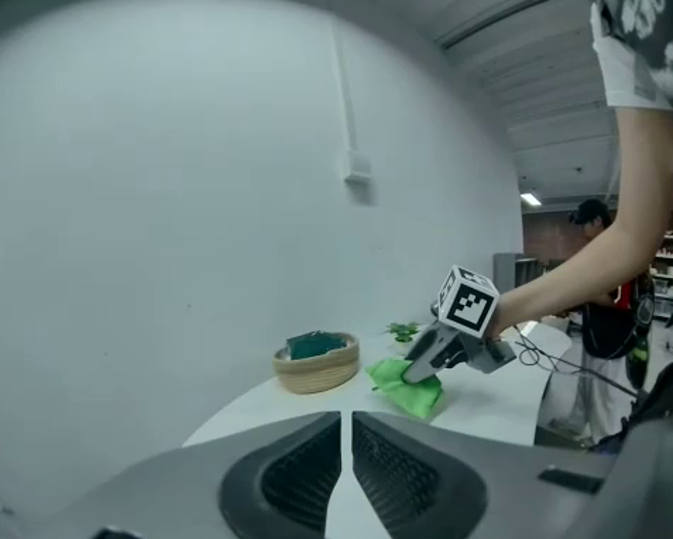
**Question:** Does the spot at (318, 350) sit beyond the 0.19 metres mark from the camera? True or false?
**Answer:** True.

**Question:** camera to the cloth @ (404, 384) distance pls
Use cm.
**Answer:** The camera is 31.3 centimetres from the cloth @ (404, 384).

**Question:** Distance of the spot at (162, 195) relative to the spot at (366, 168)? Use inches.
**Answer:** Just about 23.1 inches.

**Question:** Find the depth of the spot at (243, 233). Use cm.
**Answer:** Roughly 53.5 centimetres.

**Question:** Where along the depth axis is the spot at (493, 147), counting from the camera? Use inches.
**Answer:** Somewhere near 54.1 inches.

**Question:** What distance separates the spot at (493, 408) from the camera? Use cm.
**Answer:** The spot at (493, 408) sits about 29.2 centimetres away.

